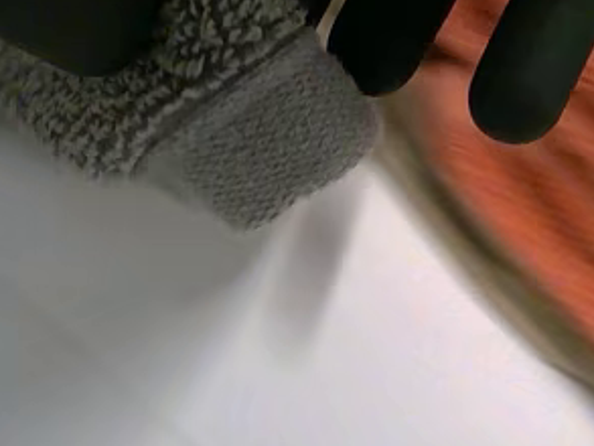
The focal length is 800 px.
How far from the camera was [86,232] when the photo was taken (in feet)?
0.48

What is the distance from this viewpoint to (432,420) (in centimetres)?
18.1

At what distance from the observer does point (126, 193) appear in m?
0.15

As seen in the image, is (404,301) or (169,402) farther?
(404,301)

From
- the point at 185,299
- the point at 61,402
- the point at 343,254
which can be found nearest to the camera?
the point at 61,402

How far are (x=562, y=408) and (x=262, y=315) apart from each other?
97 millimetres

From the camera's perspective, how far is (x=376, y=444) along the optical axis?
16.6cm

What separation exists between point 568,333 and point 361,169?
0.07m

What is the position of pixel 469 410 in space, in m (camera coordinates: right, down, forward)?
(0.039, 0.042, 0.192)

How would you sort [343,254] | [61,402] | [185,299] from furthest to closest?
[343,254], [185,299], [61,402]

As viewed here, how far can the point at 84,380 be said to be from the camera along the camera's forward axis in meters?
0.13

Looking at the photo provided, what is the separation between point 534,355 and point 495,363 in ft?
0.05

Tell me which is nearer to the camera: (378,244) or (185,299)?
(185,299)

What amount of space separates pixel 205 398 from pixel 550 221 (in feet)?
0.34

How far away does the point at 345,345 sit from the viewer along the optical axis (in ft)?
0.57

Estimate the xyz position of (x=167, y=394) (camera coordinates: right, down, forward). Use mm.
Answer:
(-22, 29, 140)

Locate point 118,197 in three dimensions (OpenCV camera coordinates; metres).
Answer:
(-0.033, -0.005, 0.150)

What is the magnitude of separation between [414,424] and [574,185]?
0.07 metres

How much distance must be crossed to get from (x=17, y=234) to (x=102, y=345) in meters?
0.02

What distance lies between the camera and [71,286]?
13.8 cm

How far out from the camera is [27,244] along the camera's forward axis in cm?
13.6

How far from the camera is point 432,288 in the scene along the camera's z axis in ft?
0.67

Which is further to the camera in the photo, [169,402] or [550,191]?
[550,191]
